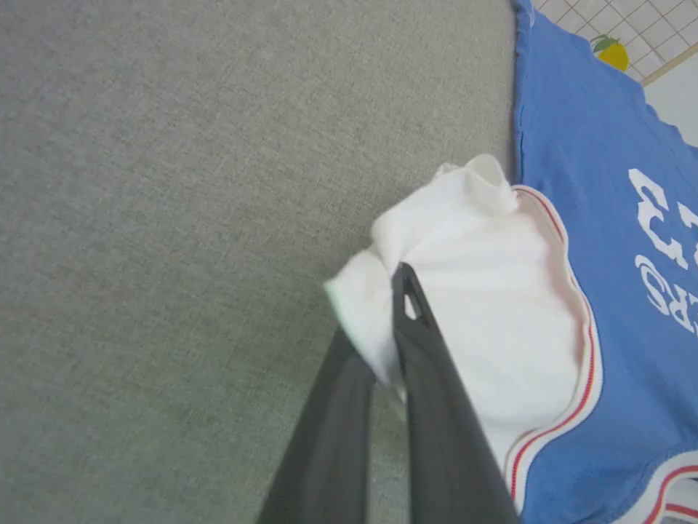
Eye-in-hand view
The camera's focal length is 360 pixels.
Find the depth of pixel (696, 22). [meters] 0.607m
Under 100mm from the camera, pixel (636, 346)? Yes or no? No
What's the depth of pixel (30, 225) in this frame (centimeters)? 13.1cm
